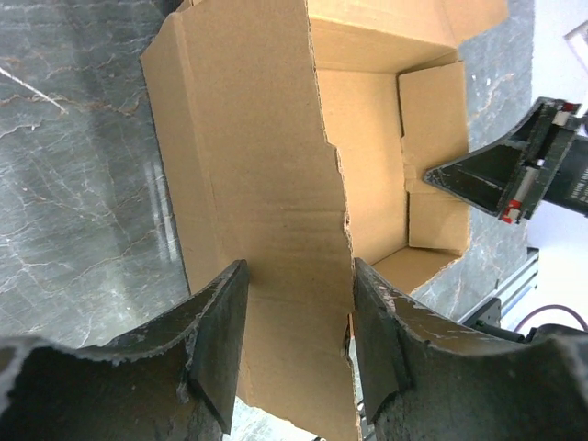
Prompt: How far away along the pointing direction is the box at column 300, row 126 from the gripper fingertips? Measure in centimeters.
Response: 2.9 centimeters.

